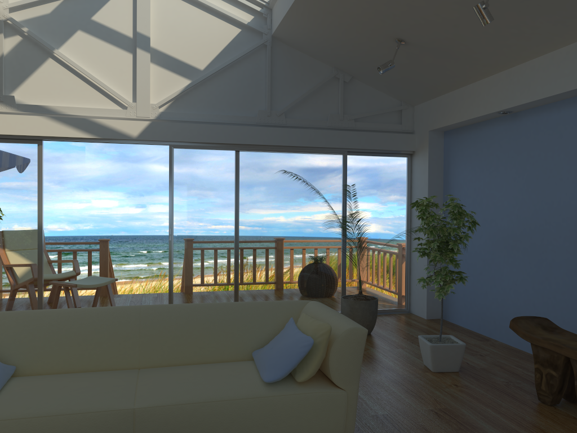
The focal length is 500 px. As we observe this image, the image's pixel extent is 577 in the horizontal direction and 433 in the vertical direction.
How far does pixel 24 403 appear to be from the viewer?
92.8 inches

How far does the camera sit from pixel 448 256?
394cm

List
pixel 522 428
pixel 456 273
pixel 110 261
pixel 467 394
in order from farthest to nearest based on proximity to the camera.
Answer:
1. pixel 110 261
2. pixel 456 273
3. pixel 467 394
4. pixel 522 428

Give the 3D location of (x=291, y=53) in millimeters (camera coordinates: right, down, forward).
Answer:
(36, -1894, 5801)

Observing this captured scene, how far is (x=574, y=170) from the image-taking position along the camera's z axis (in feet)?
13.2

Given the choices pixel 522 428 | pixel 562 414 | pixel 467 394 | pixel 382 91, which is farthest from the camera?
pixel 382 91

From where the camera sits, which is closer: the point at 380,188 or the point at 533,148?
the point at 533,148

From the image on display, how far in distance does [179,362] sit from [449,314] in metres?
3.70

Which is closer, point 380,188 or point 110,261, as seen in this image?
point 380,188

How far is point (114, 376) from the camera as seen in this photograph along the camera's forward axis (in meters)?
2.77

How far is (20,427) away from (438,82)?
4.73 m

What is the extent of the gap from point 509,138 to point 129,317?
3774 millimetres

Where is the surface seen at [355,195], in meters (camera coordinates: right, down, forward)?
(0.73, -0.22, 5.45)

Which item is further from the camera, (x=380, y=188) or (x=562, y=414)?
(x=380, y=188)

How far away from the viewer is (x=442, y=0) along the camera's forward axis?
3.87m

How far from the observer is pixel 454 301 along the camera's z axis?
18.5 feet

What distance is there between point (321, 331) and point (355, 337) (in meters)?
0.18

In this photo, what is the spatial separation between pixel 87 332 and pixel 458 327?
3960 mm

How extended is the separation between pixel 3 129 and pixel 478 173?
4.84 m

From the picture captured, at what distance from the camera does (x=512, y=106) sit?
14.5ft

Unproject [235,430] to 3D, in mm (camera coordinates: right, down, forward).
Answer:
(-265, 1064, 2486)

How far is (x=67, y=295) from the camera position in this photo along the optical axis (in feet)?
18.4

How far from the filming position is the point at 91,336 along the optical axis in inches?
116
